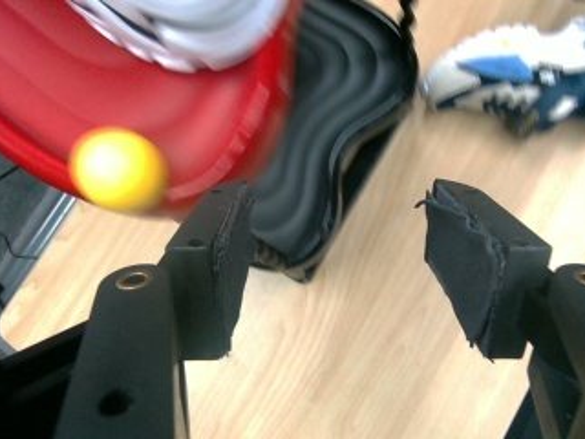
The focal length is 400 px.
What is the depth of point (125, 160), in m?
0.142
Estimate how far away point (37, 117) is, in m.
0.167
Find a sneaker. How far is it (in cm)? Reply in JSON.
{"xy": [187, 33], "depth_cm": 15.8}
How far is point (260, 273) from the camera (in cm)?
48.5
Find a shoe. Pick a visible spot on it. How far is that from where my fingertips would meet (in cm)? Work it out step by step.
Where the fingertips would meet: at (348, 226), depth: about 11.2 cm
Shoe: at (531, 77), depth: about 40.0 cm
Ahead = object depth - fingertip depth = 40.0 - 11.2 = 28.8 cm
Right of the fingertips: about 21.1 cm
Down from the fingertips: about -14.6 cm
Total distance = sqrt(ahead^2 + right^2 + down^2) = sqrt(28.8^2 + 21.1^2 + (-14.6)^2) = 38.6 cm
